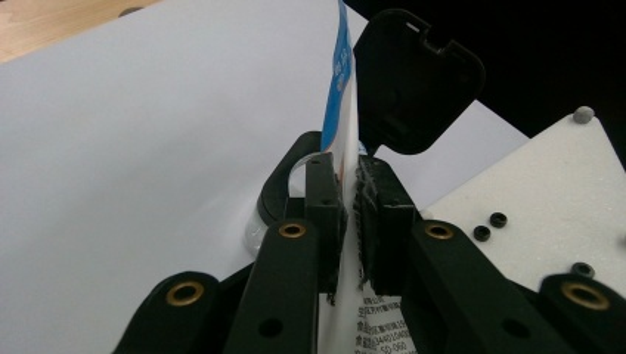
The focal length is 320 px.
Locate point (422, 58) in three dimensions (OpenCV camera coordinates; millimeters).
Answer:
(62, -67, 179)

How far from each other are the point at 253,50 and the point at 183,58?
75mm

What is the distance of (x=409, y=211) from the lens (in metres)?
0.077

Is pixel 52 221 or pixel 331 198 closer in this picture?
pixel 331 198

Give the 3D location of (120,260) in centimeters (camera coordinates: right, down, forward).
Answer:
(-12.9, 5.6, 21.3)

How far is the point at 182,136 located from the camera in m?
0.273

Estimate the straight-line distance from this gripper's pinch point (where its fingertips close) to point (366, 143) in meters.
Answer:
0.114

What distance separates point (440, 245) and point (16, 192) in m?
0.268

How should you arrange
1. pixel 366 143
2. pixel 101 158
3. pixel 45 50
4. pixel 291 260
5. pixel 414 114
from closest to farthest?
1. pixel 291 260
2. pixel 414 114
3. pixel 366 143
4. pixel 101 158
5. pixel 45 50

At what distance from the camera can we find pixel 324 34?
405 mm

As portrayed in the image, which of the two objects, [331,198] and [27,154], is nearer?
[331,198]

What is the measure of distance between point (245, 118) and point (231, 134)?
25mm

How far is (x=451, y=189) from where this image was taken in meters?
0.344

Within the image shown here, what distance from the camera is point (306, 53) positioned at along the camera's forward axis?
376 millimetres

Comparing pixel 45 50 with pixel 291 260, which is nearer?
pixel 291 260

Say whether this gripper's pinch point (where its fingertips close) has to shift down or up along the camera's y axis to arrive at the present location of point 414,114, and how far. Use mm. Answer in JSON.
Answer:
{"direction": "up", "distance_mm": 41}

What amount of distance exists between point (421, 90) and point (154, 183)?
0.202m

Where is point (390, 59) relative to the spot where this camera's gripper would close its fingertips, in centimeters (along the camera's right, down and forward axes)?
(3.5, -7.1, 7.5)

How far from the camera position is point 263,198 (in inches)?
7.04

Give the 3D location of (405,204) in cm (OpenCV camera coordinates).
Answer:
(2.2, 0.7, 7.8)

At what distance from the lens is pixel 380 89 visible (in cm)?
19.7

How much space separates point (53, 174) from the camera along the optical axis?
226 mm

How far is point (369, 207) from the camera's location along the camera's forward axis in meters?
0.086

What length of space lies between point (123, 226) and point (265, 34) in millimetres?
260

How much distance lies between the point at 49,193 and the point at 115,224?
0.161 ft

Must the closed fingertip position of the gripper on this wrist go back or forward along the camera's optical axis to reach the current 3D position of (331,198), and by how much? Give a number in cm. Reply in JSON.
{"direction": "back", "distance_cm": 2.7}

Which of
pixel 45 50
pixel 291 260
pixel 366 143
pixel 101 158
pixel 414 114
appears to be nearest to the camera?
pixel 291 260
